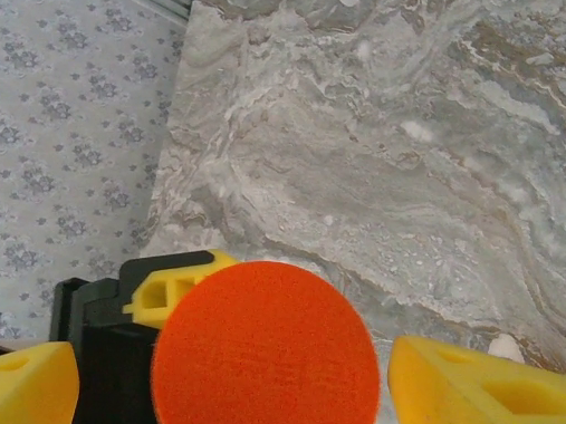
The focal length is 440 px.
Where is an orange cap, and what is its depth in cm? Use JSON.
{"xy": [265, 362], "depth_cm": 9.3}
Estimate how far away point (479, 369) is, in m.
0.07
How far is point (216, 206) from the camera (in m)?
0.57
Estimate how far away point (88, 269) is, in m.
0.72
